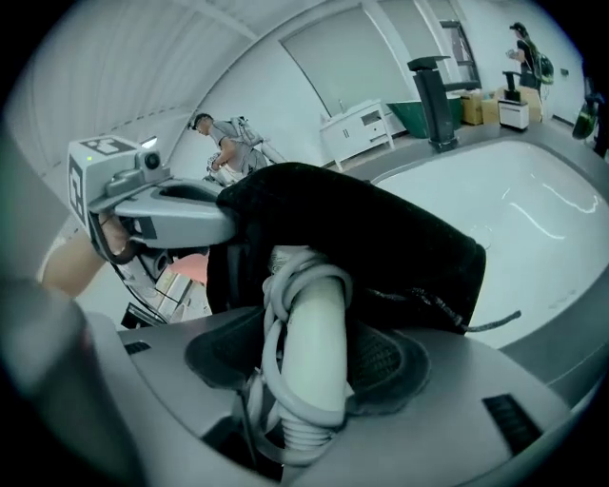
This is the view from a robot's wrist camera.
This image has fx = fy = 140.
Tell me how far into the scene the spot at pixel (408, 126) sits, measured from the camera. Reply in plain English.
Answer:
The range from the camera to the spot at pixel (408, 126) is 5.3ft.
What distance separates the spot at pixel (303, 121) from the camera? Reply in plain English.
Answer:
The z-distance from the camera to the spot at pixel (303, 121) is 7.3ft.
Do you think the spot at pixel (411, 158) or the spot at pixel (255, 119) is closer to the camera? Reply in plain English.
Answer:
Checking the spot at pixel (411, 158) against the spot at pixel (255, 119), the one with less depth is the spot at pixel (411, 158).
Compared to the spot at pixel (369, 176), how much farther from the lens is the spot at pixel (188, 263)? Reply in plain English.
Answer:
Taking the spot at pixel (369, 176) as the reference, the spot at pixel (188, 263) is farther away by 1.6ft.
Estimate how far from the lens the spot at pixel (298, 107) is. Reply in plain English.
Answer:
In this image, the depth of the spot at pixel (298, 107) is roughly 6.7ft.
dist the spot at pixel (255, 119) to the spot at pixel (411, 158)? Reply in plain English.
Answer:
Straight-line distance, the spot at pixel (255, 119) to the spot at pixel (411, 158): 10.2ft.
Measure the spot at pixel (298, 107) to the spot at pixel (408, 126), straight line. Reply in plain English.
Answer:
The 3D distance between the spot at pixel (298, 107) and the spot at pixel (408, 126) comes to 6.1ft.
